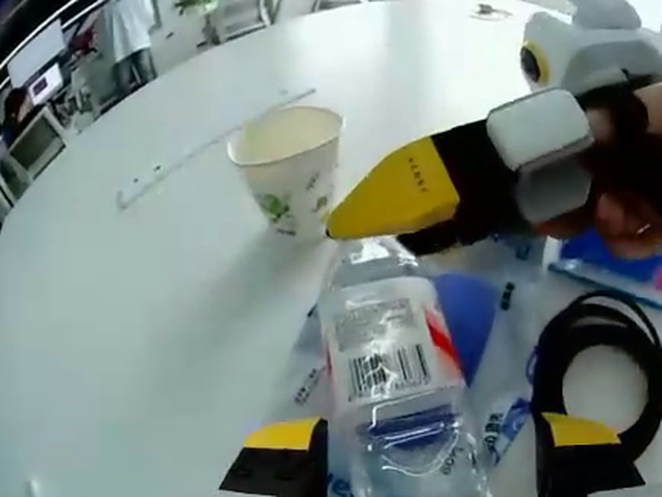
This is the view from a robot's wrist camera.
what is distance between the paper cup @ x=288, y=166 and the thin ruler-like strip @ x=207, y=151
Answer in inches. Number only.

9.2

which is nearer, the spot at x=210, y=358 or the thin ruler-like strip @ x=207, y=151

spot at x=210, y=358

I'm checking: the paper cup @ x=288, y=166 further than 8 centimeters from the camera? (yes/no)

yes

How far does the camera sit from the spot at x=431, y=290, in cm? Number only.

13.0

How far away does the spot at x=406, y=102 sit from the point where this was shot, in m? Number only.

0.360

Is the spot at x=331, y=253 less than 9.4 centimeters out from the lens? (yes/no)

no

